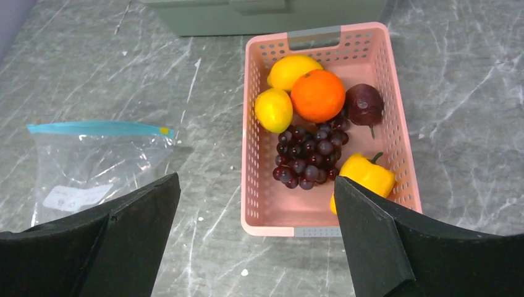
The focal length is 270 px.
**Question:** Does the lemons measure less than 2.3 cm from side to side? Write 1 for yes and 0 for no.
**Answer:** 0

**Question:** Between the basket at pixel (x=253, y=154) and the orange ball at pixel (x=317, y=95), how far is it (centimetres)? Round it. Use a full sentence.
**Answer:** A string stretched from the orange ball to the basket would measure 12 cm.

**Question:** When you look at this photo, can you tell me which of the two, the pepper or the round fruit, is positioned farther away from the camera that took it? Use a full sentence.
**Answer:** Comparing the round fruit and the pepper, the more distant object is the round fruit.

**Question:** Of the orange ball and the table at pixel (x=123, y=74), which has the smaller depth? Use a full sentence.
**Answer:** Depth-wise, of the orange ball and the table, the nearer is the orange ball.

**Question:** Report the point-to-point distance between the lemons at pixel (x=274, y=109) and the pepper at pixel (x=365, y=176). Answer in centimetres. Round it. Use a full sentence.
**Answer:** The lemons and the pepper sit about 14 cm from each other.

